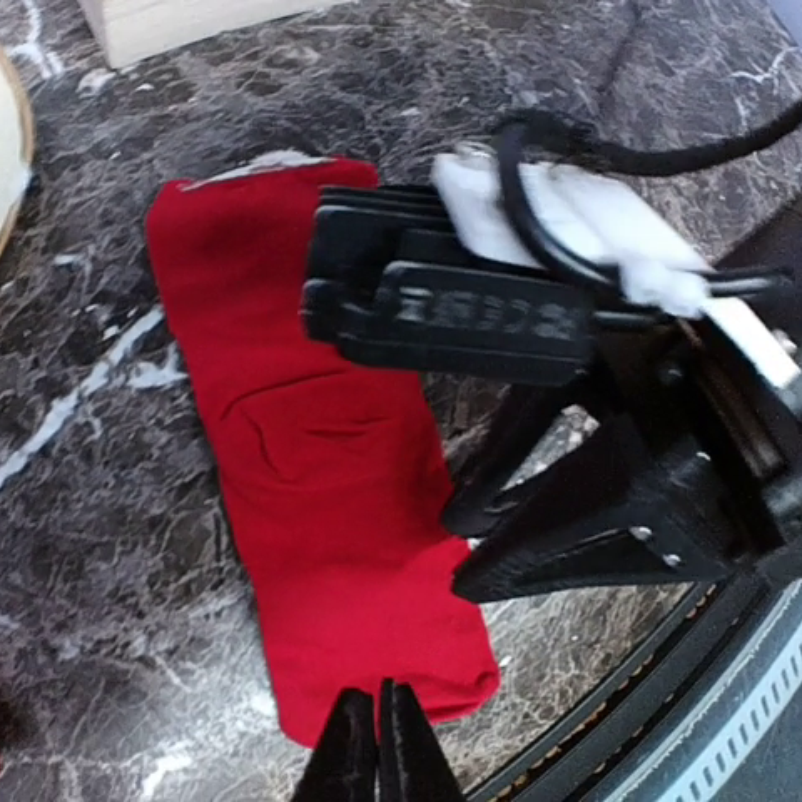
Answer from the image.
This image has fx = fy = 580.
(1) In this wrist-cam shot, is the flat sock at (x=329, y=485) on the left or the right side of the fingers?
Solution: left
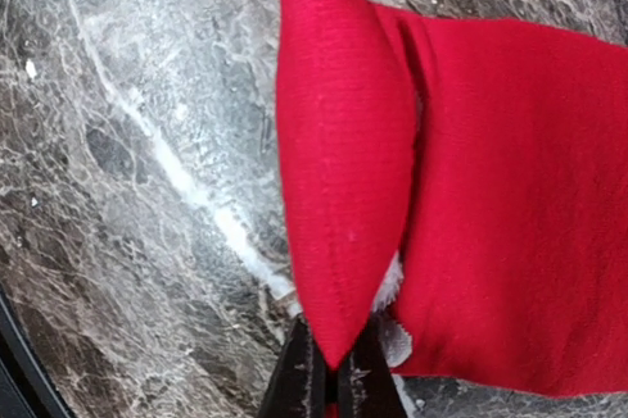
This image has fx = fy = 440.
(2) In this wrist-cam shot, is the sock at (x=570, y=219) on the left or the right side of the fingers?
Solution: right
